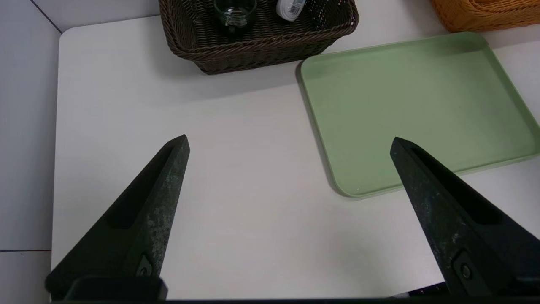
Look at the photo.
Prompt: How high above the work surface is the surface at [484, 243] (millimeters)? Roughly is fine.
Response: 346

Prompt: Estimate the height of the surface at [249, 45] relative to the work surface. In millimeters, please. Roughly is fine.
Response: 94

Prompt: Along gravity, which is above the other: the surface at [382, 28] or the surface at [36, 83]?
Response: surface at [36, 83]

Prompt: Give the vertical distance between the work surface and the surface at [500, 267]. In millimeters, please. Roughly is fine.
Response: 350

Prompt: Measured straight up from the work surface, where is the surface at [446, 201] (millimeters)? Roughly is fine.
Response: 335

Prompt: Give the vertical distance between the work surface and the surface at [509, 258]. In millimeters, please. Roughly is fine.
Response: 350

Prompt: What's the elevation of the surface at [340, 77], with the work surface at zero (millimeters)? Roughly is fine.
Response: 0

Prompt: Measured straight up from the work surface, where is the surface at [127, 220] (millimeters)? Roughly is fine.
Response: 339

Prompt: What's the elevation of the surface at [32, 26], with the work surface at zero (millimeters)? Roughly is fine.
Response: 57

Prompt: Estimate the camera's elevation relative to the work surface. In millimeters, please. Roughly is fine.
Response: 418

